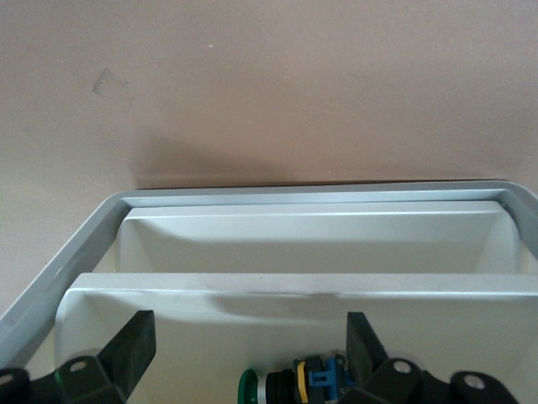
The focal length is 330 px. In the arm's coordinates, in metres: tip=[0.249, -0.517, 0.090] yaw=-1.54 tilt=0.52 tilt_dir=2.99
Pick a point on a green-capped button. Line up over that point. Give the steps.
Green-capped button: at (289, 389)
Where the gripper would land: (253, 313)
Gap right in the picture ≈ 0.020 m
Gap up in the picture ≈ -0.050 m
Picture right, in the arm's axes = (cos(yaw), sin(yaw)) = (cos(-1.54), sin(-1.54)) = (0.031, -1.000)
Picture up, in the arm's axes = (-sin(yaw), cos(yaw)) = (1.000, 0.031)
Move = gap right × picture right + gap up × picture up = 0.020 × (0.031, -1.000) + (-0.050) × (1.000, 0.031) = (-0.049, -0.022) m
Target = tip + move = (0.249, -0.517) + (-0.049, -0.022) = (0.200, -0.539) m
Length of the move = √((-0.049)² + (-0.022)²) = 0.054 m
Already lined up (within 0.02 m)? 0.054 ≥ 0.02, so no
